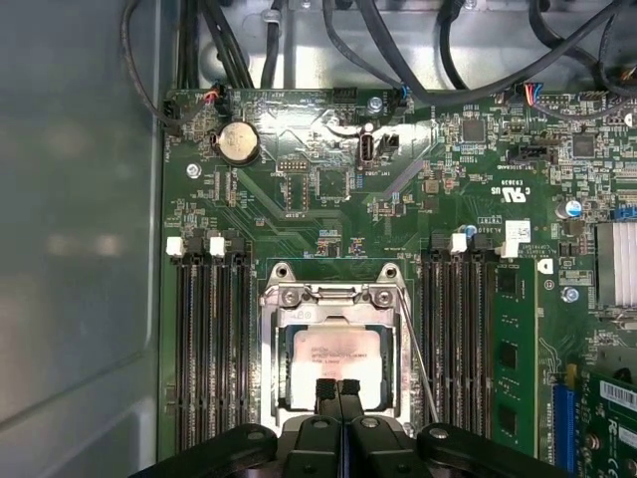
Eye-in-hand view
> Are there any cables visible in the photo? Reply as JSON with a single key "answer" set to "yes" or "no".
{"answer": "yes"}
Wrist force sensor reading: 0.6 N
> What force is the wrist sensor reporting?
0.6 N
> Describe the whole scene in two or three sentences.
A black gripper reaches over a green circuit board inside a grey metal computer case. A processor sits in a metal frame in front of the gripper, with rows of dark memory slots on either side. Black cables run across the top, and a round coin-shaped battery sits near the upper left of the board.
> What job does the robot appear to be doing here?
It seems to be working on the processor socket of a computer's circuit board.
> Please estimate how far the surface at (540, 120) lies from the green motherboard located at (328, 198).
12.0 centimetres
